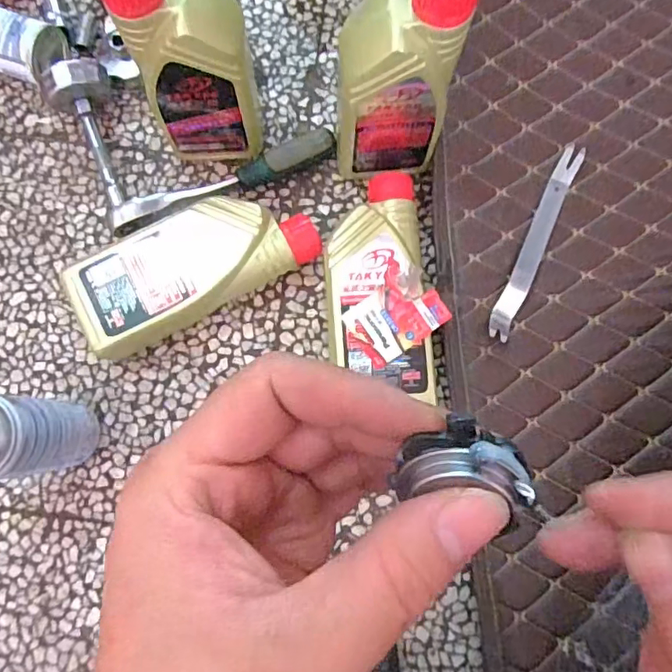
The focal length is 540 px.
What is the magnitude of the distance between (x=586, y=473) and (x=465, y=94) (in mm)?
408

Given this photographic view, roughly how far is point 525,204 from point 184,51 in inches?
14.59

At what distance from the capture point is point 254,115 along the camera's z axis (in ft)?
1.720

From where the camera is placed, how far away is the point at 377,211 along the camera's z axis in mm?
530

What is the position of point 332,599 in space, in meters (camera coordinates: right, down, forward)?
(-0.001, 0.059, 0.125)

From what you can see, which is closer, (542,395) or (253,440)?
(253,440)

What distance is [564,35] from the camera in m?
0.607

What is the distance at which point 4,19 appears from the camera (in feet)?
1.781

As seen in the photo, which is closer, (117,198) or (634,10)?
(117,198)

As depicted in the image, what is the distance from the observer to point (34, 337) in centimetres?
56.4

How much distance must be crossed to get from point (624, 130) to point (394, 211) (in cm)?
28.9

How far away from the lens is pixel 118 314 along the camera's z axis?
0.505 metres

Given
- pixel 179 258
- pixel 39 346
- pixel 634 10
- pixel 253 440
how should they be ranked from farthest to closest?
pixel 634 10, pixel 39 346, pixel 179 258, pixel 253 440

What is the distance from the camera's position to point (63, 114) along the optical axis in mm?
597

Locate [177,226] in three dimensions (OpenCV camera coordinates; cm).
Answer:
(-15.3, -10.5, 51.4)

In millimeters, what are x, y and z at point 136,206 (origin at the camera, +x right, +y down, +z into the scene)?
(-208, -135, 553)

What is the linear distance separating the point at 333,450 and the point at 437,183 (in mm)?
459

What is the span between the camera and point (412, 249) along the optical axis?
21.18 inches

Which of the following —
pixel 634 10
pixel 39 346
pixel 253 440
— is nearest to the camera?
pixel 253 440

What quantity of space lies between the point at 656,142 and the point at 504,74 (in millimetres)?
185

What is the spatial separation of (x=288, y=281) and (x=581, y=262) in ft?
1.010

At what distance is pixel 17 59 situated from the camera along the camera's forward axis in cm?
55.4
